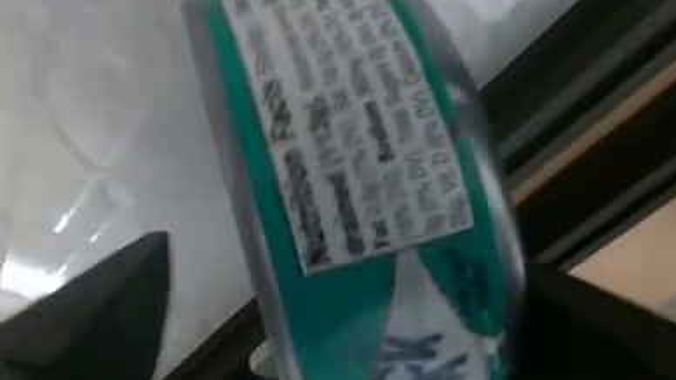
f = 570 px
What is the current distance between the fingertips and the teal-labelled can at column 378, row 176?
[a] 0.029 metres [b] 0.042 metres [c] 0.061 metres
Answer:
[b]
